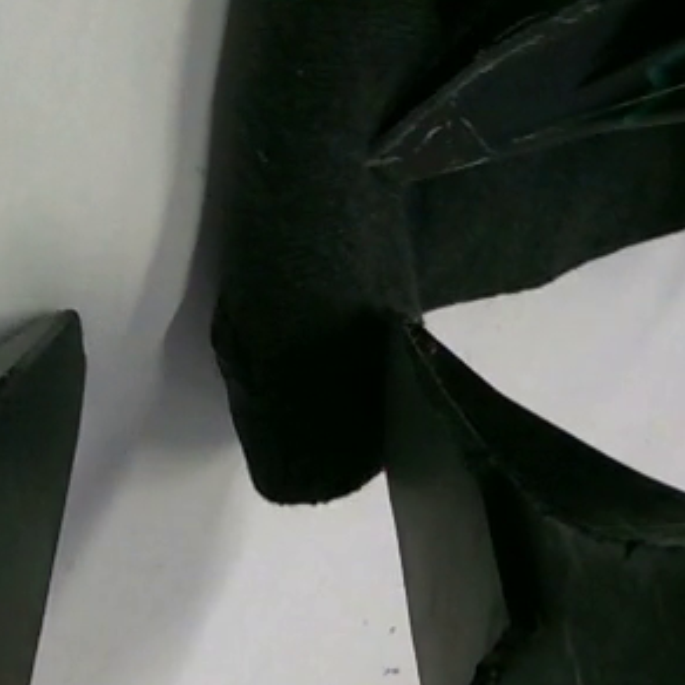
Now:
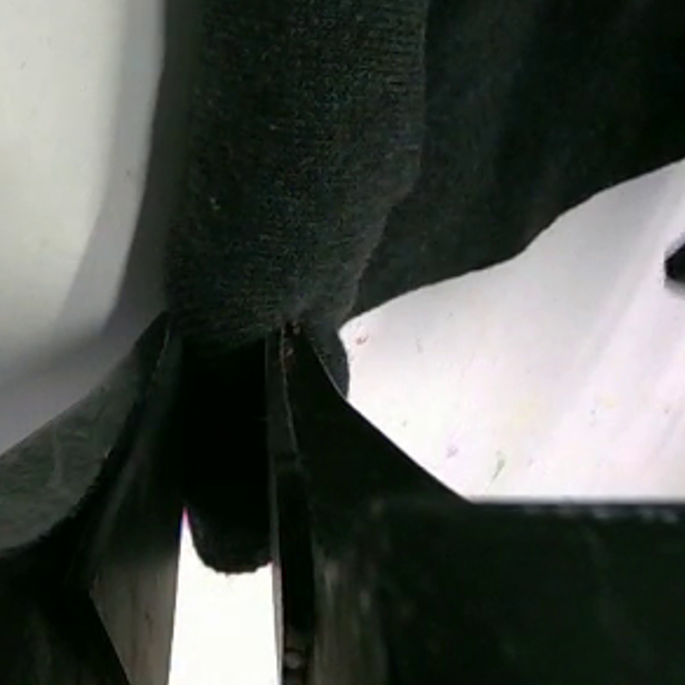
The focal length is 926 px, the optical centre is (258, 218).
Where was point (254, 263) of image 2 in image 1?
[307, 244]
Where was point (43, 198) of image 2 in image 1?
[122, 187]
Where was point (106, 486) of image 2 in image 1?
on the gripper
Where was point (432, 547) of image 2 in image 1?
on the gripper
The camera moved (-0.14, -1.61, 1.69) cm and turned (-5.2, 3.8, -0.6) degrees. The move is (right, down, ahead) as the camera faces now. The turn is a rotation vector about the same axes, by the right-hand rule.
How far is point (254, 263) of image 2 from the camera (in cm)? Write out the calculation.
Match in image 1: (307, 244)
Lens distortion: small
Without the rotation = (307, 244) rotated by (5.2, -3.8, 0.6) degrees = (246, 160)
Parallax in y = 160 − 263 = -103 px
Pixels from centre = 160 − 218 = -58 px
Depth = (focal length × move down − pixels from centre × move ahead) / parallax = (926 × (-1.61) − (-58) × 1.69) / (-103) = (-1490.86 − (-98.02)) / (-103) = -1392.84 / (-103) = 13.5 cm
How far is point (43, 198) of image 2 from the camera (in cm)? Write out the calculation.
Match in image 1: (122, 187)
Lens distortion: small
Without the rotation = (122, 187) rotated by (5.2, -3.8, 0.6) degrees = (58, 100)
Parallax in y = 100 − 198 = -98 px
Pixels from centre = 100 − 218 = -118 px
Depth = (focal length × move down − pixels from centre × move ahead) / parallax = (926 × (-1.61) − (-118) × 1.69) / (-98) = (-1490.86 − (-199.42)) / (-98) = -1291.44 / (-98) = 13.2 cm
